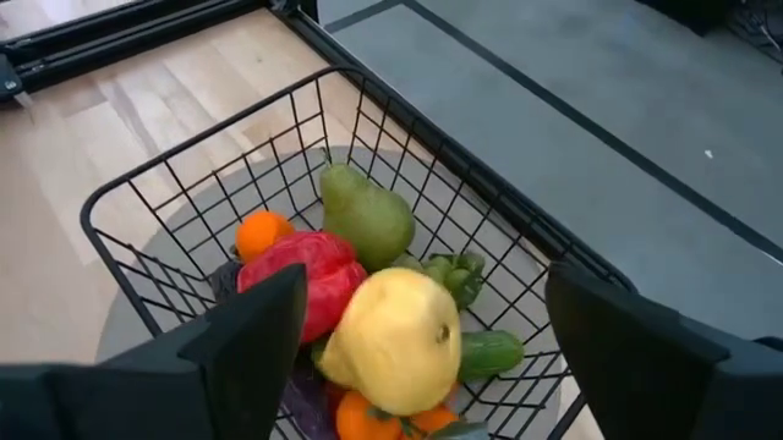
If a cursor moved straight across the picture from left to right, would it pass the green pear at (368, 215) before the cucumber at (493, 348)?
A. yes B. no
A
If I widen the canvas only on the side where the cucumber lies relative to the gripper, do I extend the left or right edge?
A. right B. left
A
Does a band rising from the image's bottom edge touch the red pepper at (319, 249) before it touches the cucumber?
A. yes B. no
B
